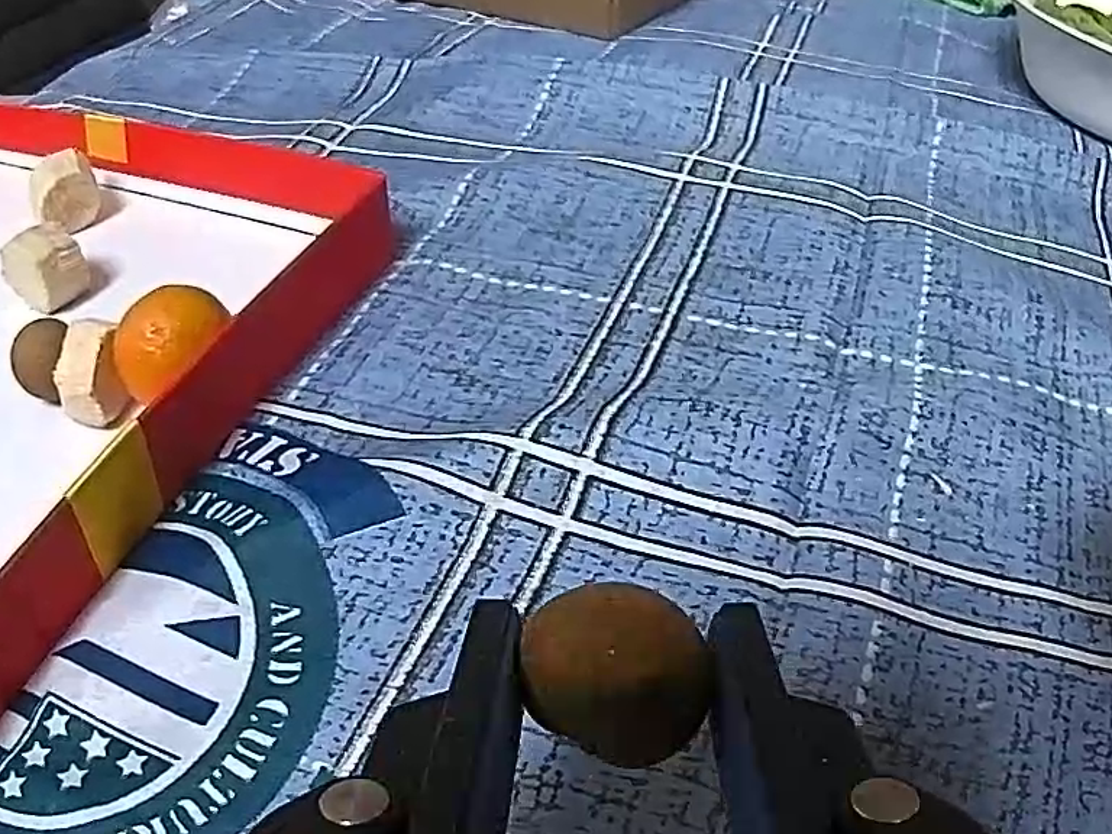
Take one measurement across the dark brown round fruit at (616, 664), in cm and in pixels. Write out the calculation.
Physical size: about 2.4 cm
Endpoints: (616, 582), (616, 765)
Apparent size = 765 - 582 = 183 px
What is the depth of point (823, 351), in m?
0.24
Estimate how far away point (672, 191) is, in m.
0.30
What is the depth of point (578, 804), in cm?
14.7
